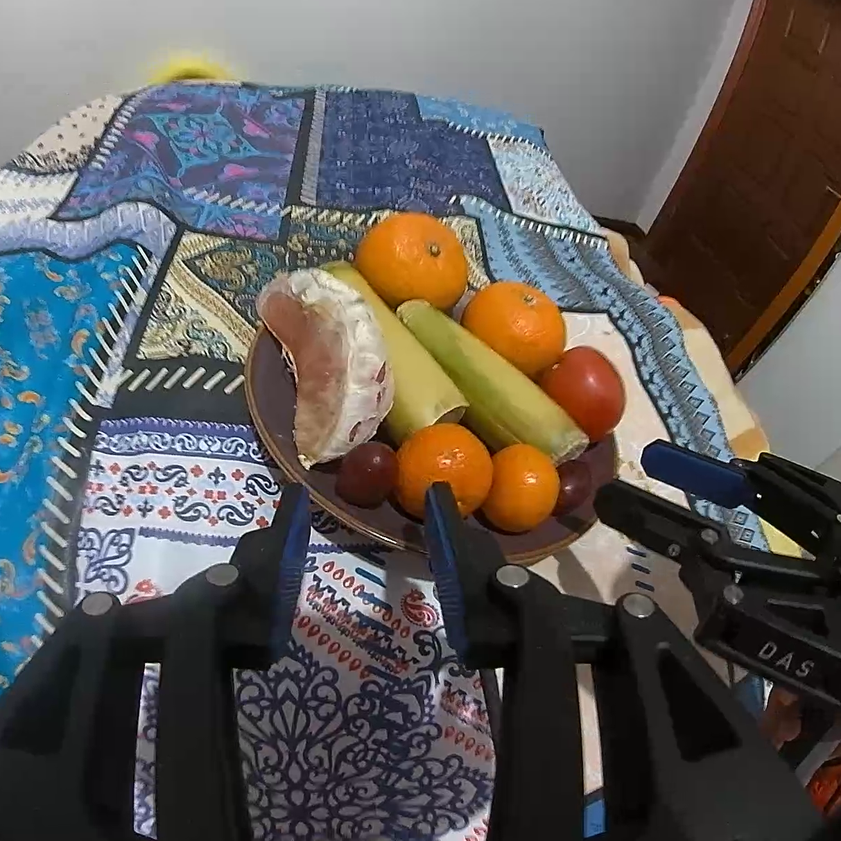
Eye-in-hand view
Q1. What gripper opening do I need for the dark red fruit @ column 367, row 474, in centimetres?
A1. 2.1 centimetres.

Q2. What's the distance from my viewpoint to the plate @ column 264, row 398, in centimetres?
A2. 17.4 centimetres.

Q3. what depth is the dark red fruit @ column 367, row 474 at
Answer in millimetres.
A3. 145 millimetres.

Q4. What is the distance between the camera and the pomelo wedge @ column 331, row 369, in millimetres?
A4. 159 millimetres.

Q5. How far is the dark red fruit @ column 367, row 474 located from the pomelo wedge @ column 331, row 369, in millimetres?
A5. 41 millimetres.

